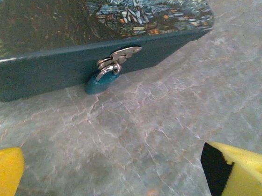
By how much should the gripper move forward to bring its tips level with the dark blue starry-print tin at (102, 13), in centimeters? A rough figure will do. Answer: 4
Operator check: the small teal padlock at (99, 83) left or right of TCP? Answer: left
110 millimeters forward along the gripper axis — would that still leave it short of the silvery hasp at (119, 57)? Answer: No.
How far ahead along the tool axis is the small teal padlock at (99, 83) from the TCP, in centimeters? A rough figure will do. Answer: 7
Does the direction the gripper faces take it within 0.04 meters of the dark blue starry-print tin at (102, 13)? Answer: No.
